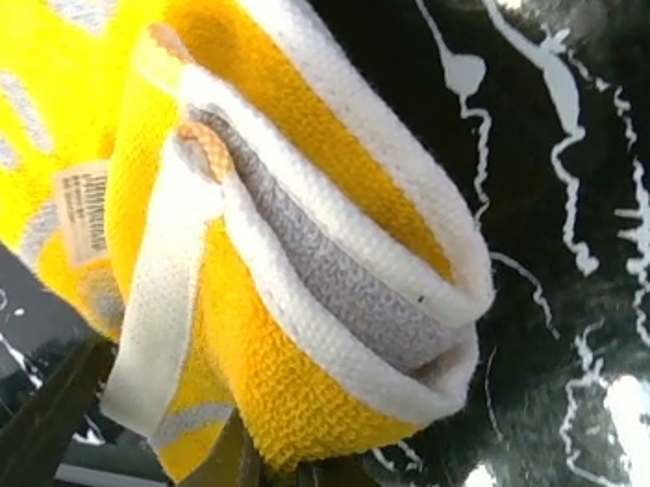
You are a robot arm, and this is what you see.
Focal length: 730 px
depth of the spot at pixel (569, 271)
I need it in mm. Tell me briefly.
Seen from the camera, the spot at pixel (569, 271) lies at a depth of 131 mm.
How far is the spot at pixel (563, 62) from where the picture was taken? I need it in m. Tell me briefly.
The distance from the camera to the spot at pixel (563, 62) is 0.113 m.
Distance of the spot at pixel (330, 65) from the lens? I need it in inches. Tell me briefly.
The distance from the camera to the spot at pixel (330, 65) is 4.4 in.
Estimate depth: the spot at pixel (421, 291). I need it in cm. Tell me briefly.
The distance between the lens and the spot at pixel (421, 291) is 10.9 cm.
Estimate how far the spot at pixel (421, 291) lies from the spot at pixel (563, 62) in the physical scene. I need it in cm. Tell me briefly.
The spot at pixel (563, 62) and the spot at pixel (421, 291) are 4.0 cm apart.
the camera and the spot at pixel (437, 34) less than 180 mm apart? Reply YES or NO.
YES
